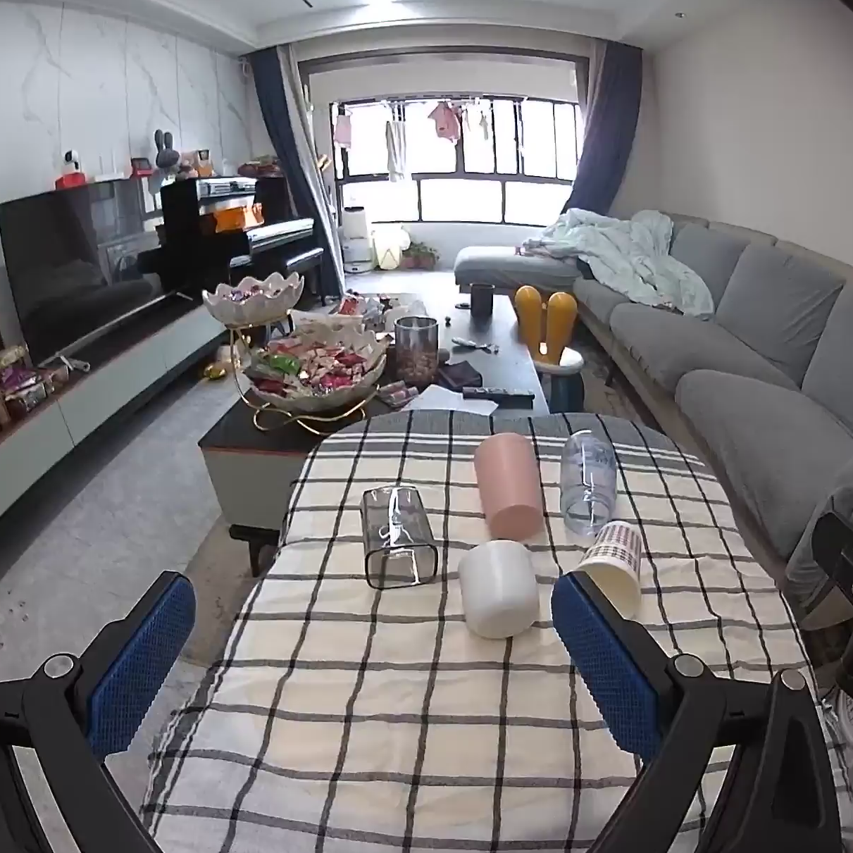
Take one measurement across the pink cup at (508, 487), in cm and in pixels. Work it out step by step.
True size ~ 6.6 cm
Edges: (479, 493), (539, 482)
Size in pixels = sqrt((539 - 479)**2 + (493 - 482)**2) = 61 px
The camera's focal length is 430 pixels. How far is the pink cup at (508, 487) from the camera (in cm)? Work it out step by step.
Depth = focal length * true size / size in pixels = 430 * 6.6 / 61 = 46.5 cm
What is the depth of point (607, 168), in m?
2.446
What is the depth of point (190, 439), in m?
1.679
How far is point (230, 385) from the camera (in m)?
2.126
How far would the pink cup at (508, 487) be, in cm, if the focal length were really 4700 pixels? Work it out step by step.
Depth = focal length * true size / size in pixels = 4700 * 6.6 / 61 = 508.5 cm
